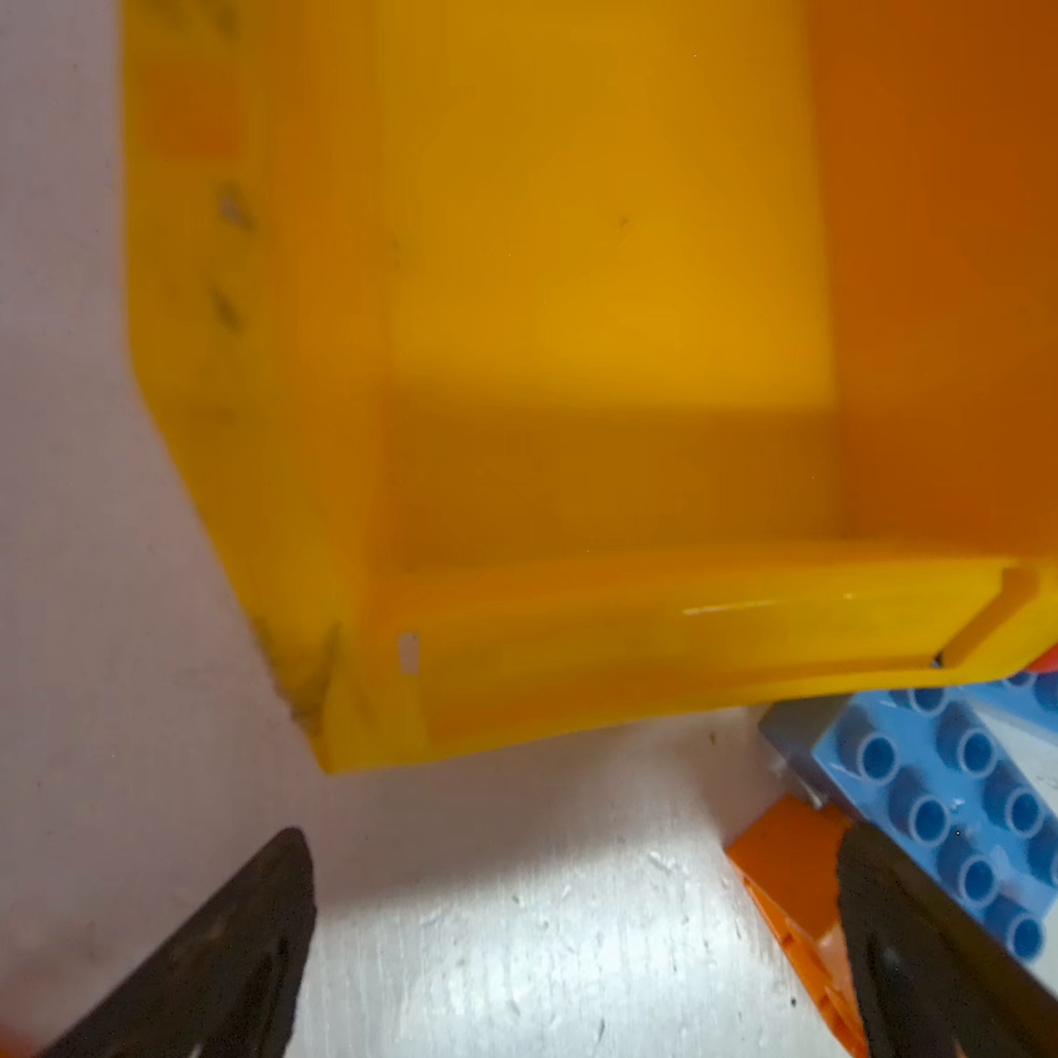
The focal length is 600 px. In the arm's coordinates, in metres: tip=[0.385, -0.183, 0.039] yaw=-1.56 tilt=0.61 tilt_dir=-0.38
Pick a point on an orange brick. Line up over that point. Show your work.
Orange brick: at (790, 874)
Where the gripper would land: (532, 808)
Offset right in the image ≈ 0.048 m
Offset up in the image ≈ -0.011 m
Image right, in the arm's axes = (cos(yaw), sin(yaw)) = (cos(-1.56), sin(-1.56)) = (0.011, -1.000)
Image up, in the arm's axes = (-sin(yaw), cos(yaw)) = (1.000, 0.011)
Move = offset right × image right + offset up × image up = 0.048 × (0.011, -1.000) + (-0.011) × (1.000, 0.011) = (-0.010, -0.048) m
New position = tip + move = (0.385, -0.183) + (-0.010, -0.048) = (0.375, -0.231) m
Distance to move = √((-0.010)² + (-0.048)²) = 0.049 m
Lined up to begin with (within 0.02 m)? 0.049 ≥ 0.02, so no
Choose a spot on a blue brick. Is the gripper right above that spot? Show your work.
Blue brick: at (948, 808)
Where the gripper would land: (532, 808)
Offset right in the image ≈ 0.081 m
Offset up in the image ≈ 0.000 m
Image right, in the arm's axes = (cos(yaw), sin(yaw)) = (cos(-1.56), sin(-1.56)) = (0.011, -1.000)
Image up, in the arm's axes = (-sin(yaw), cos(yaw)) = (1.000, 0.011)
Move = offset right × image right + offset up × image up = 0.081 × (0.011, -1.000) + 0.000 × (1.000, 0.011) = (0.001, -0.081) m
New position = tip + move = (0.385, -0.183) + (0.001, -0.081) = (0.386, -0.264) m
Distance to move = √(0.001² + (-0.081)²) = 0.081 m
Lined up (within 0.02 m)? 0.081 ≥ 0.02, so no
